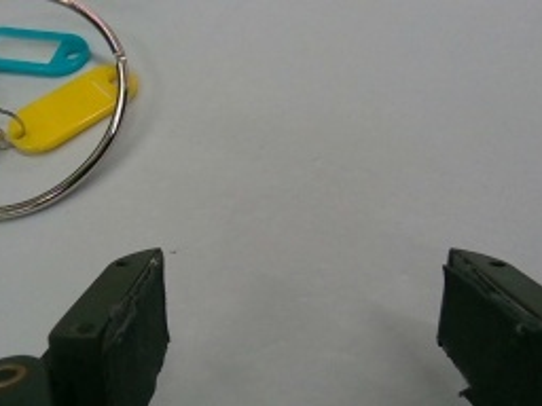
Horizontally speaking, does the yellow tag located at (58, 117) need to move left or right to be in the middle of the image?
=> Right
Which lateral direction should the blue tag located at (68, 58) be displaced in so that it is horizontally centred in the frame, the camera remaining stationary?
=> Right
